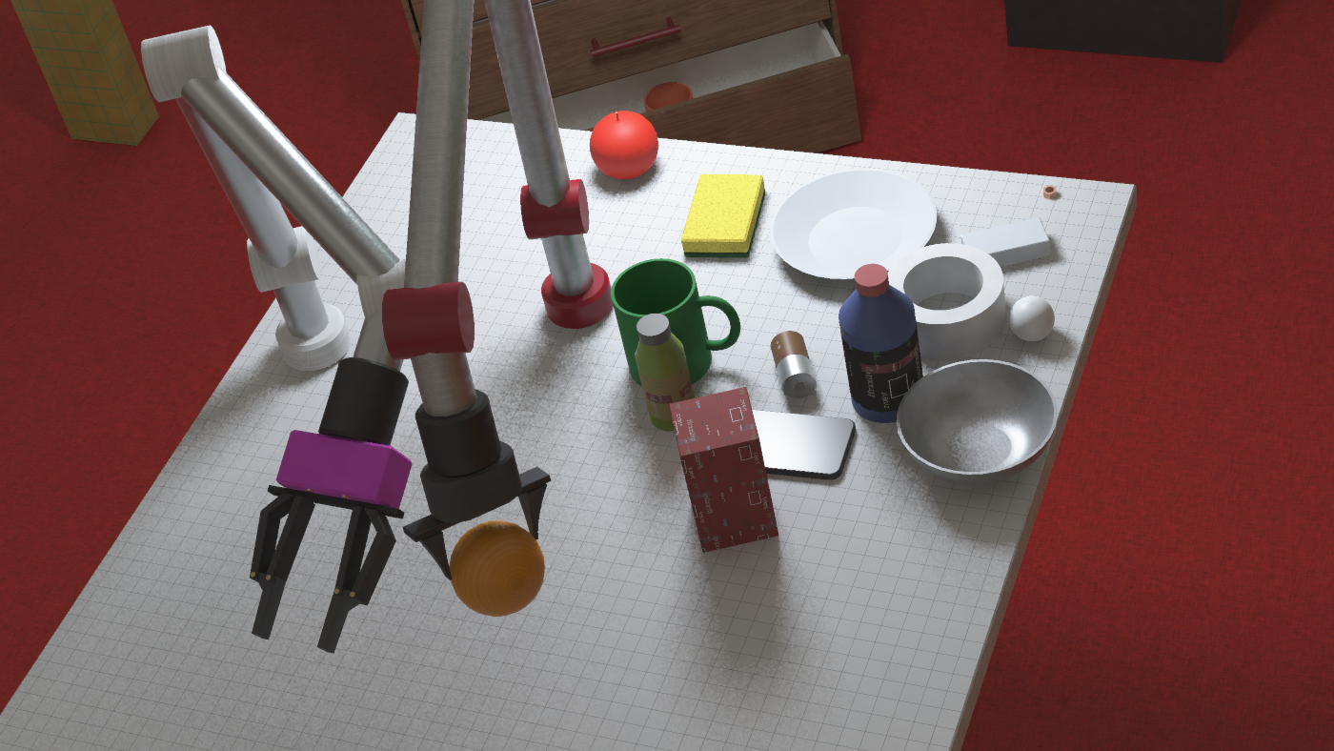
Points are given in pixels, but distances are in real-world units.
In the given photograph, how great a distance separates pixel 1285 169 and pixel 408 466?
5.891 ft

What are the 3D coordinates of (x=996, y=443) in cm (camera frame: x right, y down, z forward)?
(29.9, 6.2, 210.6)

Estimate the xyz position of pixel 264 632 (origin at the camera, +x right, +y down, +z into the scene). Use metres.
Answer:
(-0.333, 0.212, 1.917)

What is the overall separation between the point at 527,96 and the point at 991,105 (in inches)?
59.77

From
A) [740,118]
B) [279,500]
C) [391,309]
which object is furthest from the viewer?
[740,118]

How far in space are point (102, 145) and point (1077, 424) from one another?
1740 millimetres

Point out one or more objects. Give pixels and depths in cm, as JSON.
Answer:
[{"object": "mug", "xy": [673, 302], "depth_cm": 225.5}, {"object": "ball", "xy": [1031, 318], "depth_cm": 216.7}]

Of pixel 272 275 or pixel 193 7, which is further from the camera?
pixel 193 7

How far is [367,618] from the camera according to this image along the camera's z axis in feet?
6.849

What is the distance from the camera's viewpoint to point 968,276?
2.237 m

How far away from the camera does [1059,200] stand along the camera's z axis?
2334 millimetres

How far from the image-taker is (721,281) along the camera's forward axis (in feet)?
7.649

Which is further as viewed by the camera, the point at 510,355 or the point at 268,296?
the point at 268,296

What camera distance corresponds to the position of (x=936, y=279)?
225.2 centimetres

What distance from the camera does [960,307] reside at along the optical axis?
217.7 centimetres

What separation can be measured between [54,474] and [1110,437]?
1.472 metres

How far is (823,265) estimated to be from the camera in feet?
7.595

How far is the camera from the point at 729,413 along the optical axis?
201.6cm
